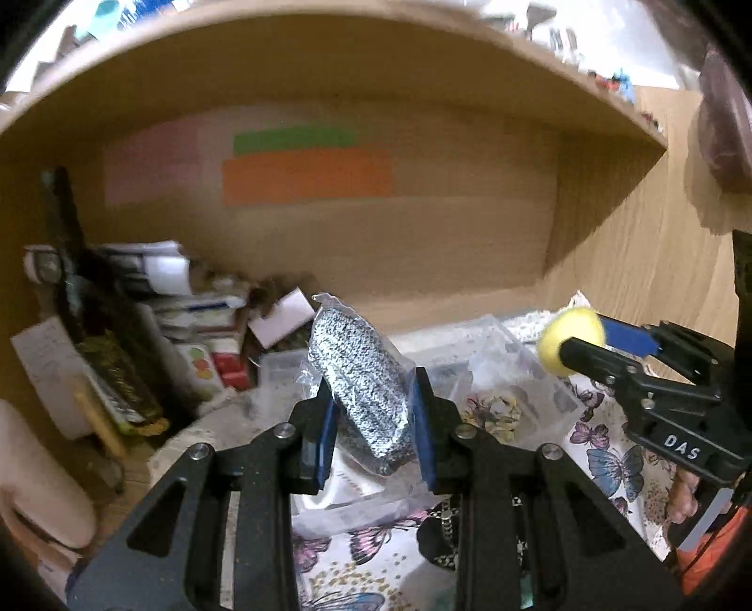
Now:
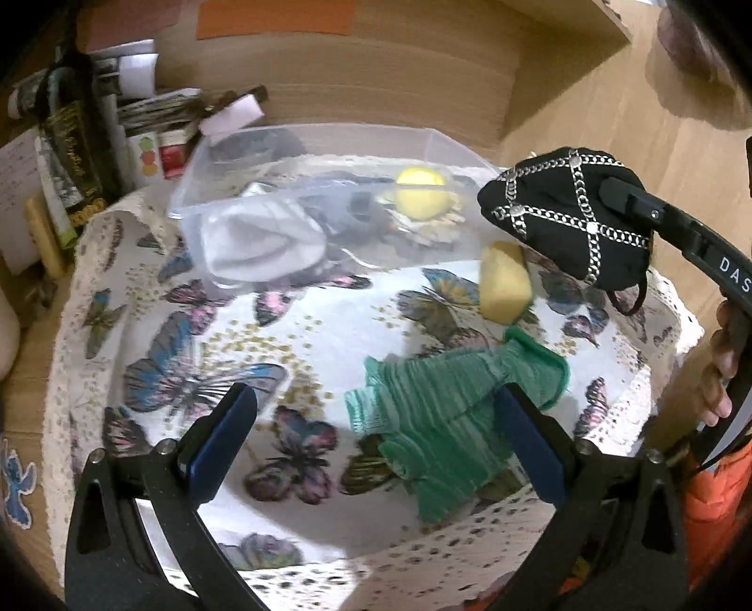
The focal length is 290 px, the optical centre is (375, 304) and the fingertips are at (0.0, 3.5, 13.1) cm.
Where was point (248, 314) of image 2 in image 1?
[345, 556]
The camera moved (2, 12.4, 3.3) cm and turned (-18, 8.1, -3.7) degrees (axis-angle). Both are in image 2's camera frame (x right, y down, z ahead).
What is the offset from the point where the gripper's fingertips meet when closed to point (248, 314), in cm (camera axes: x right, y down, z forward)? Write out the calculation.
In image 1: (345, 556)
Lens distortion: too large to triangulate
Depth by eye: about 16.6 cm
Right of the camera: about -7.8 cm
Down from the camera: about 0.6 cm
Offset = (right, down, depth) - fingertips = (-7.8, 0.6, 16.6) - (0.0, 3.5, 13.1) = (-7.8, -2.9, 3.5) cm
Between the fingers? no
